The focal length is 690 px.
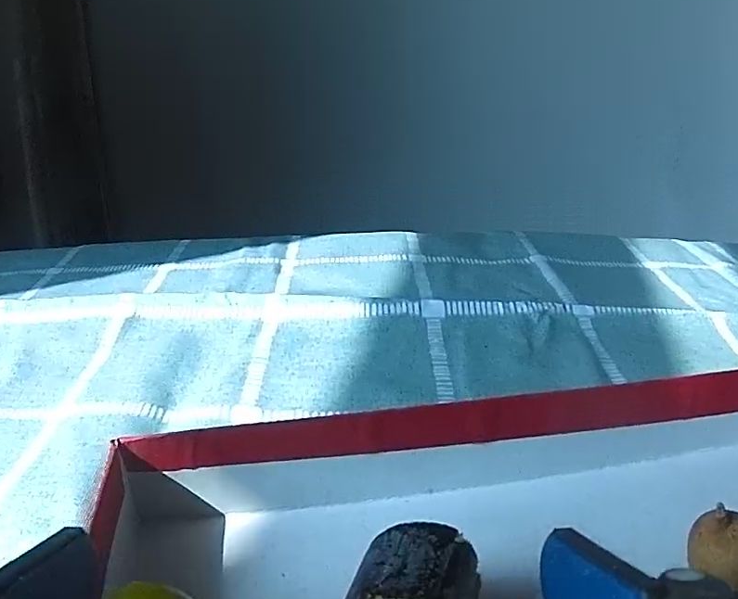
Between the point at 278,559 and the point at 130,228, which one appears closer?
the point at 278,559

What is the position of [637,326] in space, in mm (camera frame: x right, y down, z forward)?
(158, 14, 387)

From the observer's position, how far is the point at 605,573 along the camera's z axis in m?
0.11

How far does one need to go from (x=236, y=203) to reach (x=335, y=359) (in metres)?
0.87

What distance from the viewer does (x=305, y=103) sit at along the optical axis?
1.08 m

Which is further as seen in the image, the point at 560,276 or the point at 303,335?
the point at 560,276

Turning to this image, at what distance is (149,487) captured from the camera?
0.741 ft

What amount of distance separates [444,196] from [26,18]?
0.75 m

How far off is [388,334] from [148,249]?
24.4cm

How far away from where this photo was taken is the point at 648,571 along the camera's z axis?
0.20m

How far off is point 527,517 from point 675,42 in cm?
91.2

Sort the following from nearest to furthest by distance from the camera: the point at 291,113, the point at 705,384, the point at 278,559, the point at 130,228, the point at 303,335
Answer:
the point at 278,559 → the point at 705,384 → the point at 303,335 → the point at 291,113 → the point at 130,228

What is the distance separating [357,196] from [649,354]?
80.9cm

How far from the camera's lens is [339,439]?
0.24 meters

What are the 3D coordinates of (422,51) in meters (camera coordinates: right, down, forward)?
(0.085, -0.381, 1.013)

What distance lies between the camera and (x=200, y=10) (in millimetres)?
1060

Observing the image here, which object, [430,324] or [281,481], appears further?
[430,324]

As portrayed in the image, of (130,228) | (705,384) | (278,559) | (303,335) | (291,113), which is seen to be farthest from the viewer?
(130,228)

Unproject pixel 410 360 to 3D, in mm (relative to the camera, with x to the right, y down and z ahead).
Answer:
(21, 31, 350)

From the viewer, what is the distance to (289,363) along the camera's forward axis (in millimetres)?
346

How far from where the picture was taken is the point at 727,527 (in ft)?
0.62

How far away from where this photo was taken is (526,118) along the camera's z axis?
1.01 meters

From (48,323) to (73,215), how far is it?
889 mm
